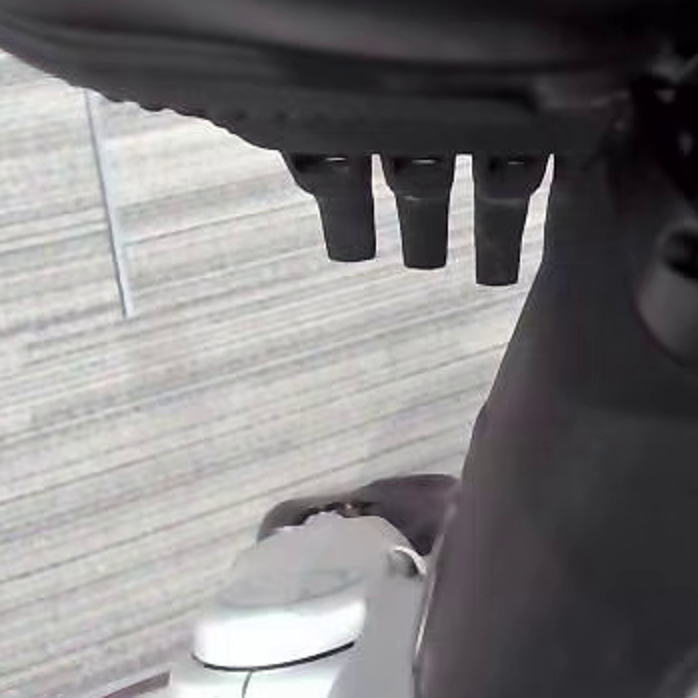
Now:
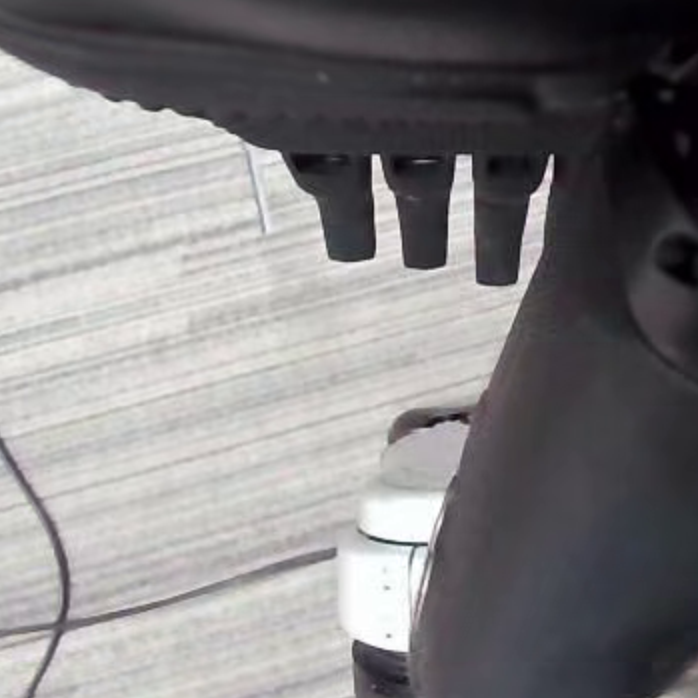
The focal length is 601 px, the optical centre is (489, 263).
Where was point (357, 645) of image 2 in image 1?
out of view
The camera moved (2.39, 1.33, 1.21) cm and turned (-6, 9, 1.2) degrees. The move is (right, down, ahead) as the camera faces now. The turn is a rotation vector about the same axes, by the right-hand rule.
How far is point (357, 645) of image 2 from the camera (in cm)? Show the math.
In image 1: out of view, so can't triangulate
Depth ≈ 10.2 cm
